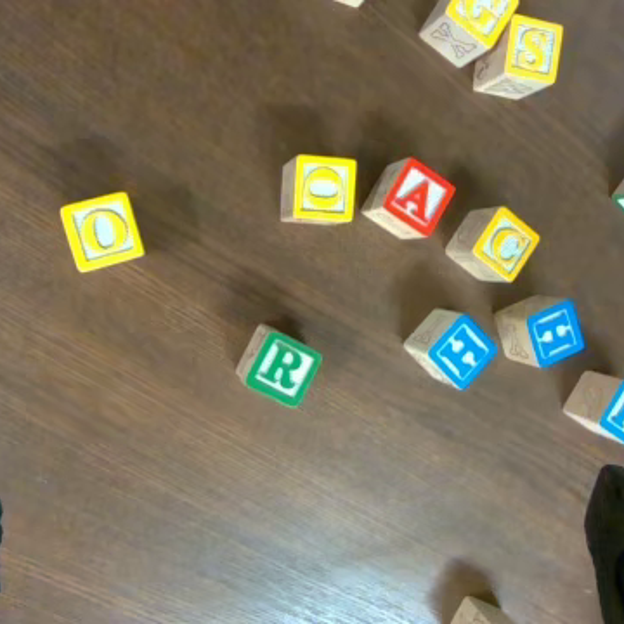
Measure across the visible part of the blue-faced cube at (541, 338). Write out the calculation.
Physical size ≈ 3.7 cm
Edge pixels: (530, 299), (549, 364)
Size in pixels = √((549 - 530)² + (364 - 299)²) = 68 px
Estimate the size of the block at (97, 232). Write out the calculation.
Physical size ≈ 3.1 cm
Edge pixels: (67, 241), (134, 222)
Size in pixels = √((134 - 67)² + (241 - 222)²) = 70 px
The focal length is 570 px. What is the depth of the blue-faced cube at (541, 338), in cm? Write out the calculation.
Distance = focal length · physical size / size in pixels = 570 · 3.7 / 68 = 31.0 cm
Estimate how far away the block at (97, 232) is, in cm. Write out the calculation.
Distance = focal length · physical size / size in pixels = 570 · 3.1 / 70 = 25.2 cm
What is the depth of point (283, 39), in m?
0.292
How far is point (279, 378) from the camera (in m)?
0.277
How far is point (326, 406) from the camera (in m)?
0.316
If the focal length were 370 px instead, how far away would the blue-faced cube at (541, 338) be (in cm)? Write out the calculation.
Distance = focal length · physical size / size in pixels = 370 · 3.7 / 68 = 20.1 cm
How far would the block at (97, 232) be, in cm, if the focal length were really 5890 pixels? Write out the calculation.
Distance = focal length · physical size / size in pixels = 5890 · 3.1 / 70 = 260.8 cm
